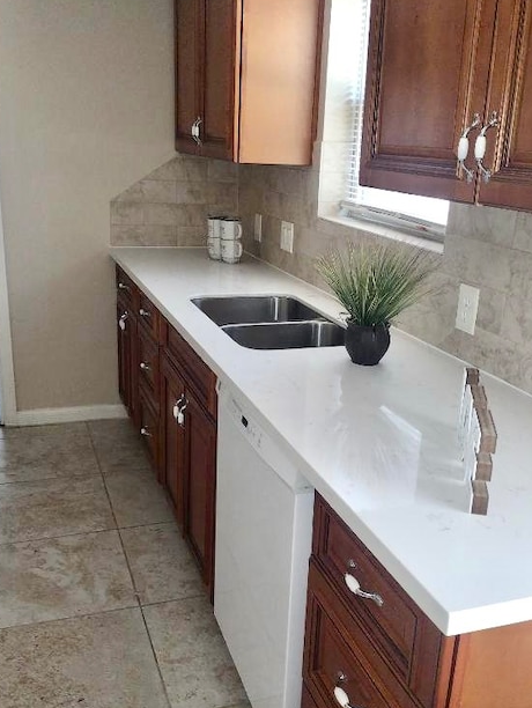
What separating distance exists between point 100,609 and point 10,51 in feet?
7.95

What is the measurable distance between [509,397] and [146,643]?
129 centimetres

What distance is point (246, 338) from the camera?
242 centimetres

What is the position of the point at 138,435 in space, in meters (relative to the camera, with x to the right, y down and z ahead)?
(-0.62, 0.40, 3.59)

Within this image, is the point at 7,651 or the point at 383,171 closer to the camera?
the point at 383,171

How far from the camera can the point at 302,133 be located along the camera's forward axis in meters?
2.79

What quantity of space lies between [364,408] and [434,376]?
13.5 inches

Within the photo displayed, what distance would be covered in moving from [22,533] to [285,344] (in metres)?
1.23

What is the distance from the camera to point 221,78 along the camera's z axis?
2.81 meters

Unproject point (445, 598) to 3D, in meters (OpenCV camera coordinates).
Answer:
(0.24, 0.32, 0.95)

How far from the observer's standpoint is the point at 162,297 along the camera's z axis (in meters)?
2.60

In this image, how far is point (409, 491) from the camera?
1247mm

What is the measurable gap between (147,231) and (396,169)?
2.22m

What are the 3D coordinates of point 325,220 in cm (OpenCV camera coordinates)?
(22, -50, 278)

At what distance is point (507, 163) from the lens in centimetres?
130

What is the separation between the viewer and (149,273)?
3.03 metres

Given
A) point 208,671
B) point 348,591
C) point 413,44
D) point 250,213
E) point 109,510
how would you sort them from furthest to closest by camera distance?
point 250,213, point 109,510, point 208,671, point 413,44, point 348,591

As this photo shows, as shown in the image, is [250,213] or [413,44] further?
[250,213]

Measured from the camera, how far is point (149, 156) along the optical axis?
3599mm

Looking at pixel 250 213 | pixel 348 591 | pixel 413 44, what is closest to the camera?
pixel 348 591

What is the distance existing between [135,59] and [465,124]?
8.11ft

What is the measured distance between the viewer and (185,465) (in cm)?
244

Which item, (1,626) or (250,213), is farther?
(250,213)
